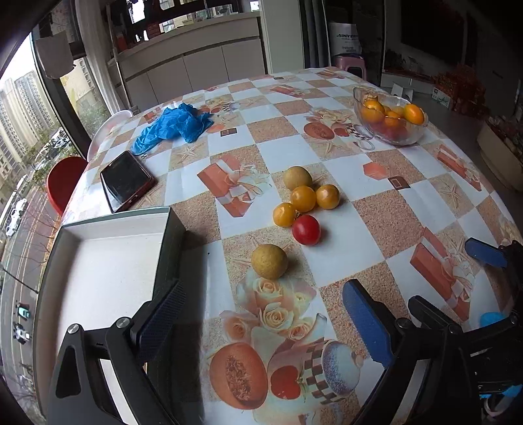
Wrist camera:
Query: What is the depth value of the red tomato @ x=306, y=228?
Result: 152 mm.
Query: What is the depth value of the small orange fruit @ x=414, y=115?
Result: 203 mm.
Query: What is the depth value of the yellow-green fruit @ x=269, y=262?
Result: 135 mm.
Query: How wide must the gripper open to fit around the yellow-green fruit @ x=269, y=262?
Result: 26 mm.
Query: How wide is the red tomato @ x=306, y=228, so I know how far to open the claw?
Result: 22 mm.
